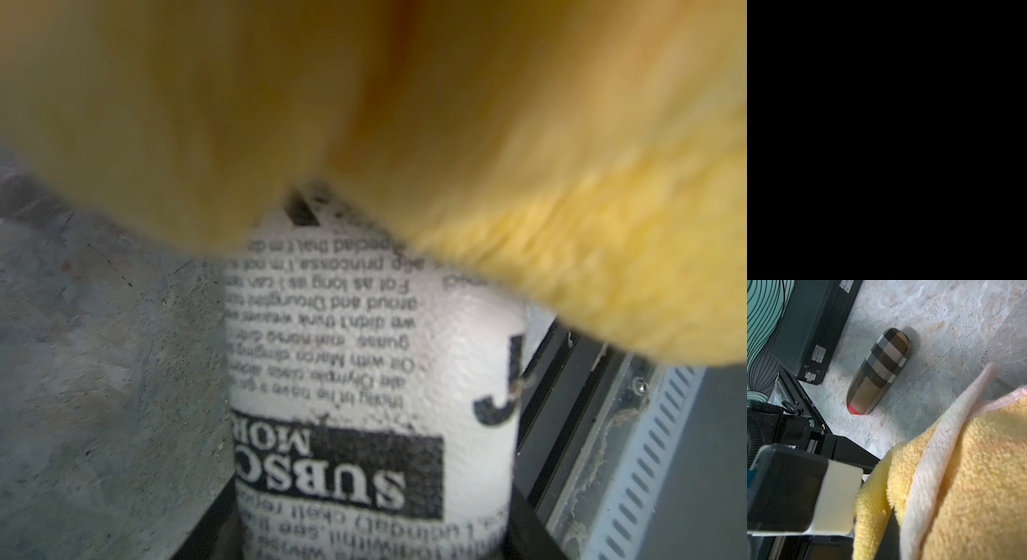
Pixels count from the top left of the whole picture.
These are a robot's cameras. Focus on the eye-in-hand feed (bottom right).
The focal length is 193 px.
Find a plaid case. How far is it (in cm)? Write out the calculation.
Pixel: (878, 373)
Endpoints: (851, 414), (903, 332)
Size in pixels = √((903 − 851)² + (414 − 332)²) = 97 px
Real size ≈ 15.9 cm
Depth = focal length × real size / size in pixels = 193 × 15.9 / 97 = 31.6 cm
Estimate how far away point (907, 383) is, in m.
0.33
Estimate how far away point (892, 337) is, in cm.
31.5
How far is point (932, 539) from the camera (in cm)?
6.9
